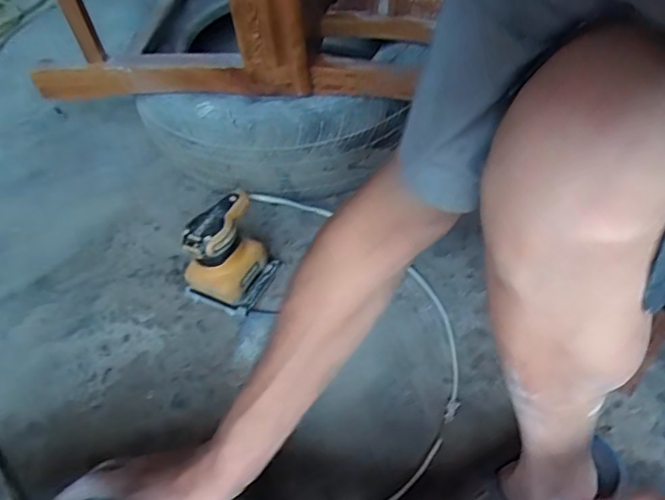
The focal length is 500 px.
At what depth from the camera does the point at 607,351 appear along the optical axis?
30.4 centimetres

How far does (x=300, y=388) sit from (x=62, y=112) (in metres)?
0.902

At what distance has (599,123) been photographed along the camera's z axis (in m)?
0.203

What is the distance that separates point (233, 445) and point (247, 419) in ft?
0.073

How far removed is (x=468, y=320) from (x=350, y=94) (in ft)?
1.151

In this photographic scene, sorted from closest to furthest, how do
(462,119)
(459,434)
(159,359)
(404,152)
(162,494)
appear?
(462,119)
(404,152)
(162,494)
(459,434)
(159,359)

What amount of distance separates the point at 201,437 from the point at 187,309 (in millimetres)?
190

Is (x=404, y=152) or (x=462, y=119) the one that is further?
(x=404, y=152)

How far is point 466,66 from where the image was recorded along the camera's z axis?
0.881 ft

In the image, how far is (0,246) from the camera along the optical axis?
0.819 metres

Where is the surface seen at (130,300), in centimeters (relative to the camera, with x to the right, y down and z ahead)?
(-29.9, 7.4, 73.9)

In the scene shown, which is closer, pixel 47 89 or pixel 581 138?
pixel 581 138

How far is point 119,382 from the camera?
66.8cm

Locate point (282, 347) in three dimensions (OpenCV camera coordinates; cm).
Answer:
(-3.9, 7.5, 38.6)

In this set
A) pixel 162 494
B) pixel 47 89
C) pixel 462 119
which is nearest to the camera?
pixel 462 119

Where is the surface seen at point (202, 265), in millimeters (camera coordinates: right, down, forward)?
(-174, 21, 667)

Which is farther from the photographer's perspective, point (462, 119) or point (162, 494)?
point (162, 494)

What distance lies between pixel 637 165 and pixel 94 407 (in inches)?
26.01

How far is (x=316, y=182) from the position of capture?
77.1 centimetres

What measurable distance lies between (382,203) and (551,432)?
0.234m

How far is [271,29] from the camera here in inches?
25.39

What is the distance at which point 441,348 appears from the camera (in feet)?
2.161

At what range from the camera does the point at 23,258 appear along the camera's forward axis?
801 millimetres
